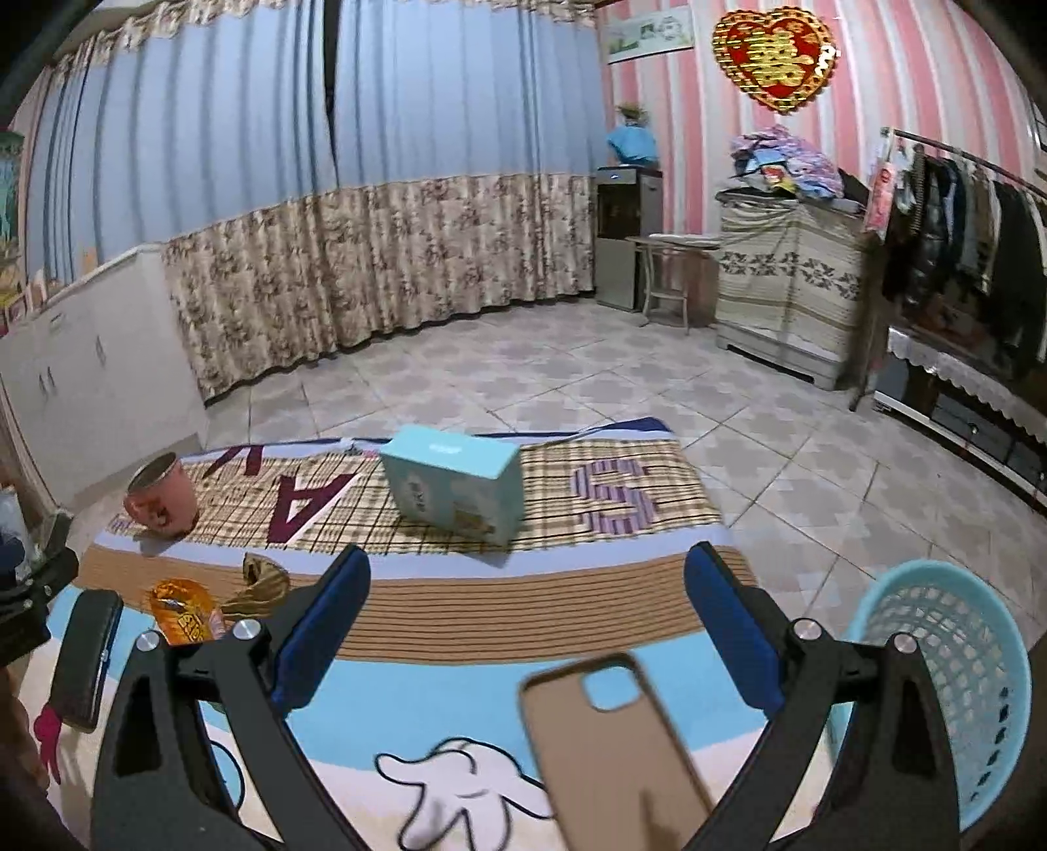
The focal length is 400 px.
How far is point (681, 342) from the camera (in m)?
2.11
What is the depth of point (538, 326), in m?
2.40
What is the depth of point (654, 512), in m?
0.33
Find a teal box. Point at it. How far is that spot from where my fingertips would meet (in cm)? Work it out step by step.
Where the fingertips would meet: pixel (528, 540), depth: about 12.9 cm
Teal box: pixel (459, 483), depth: about 29.0 cm
Ahead = object depth - fingertip depth = 29.0 - 12.9 = 16.1 cm
Right of the fingertips: about -4.9 cm
Down from the fingertips: about 0.3 cm
Total distance = sqrt(ahead^2 + right^2 + down^2) = sqrt(16.1^2 + (-4.9)^2 + 0.3^2) = 16.8 cm
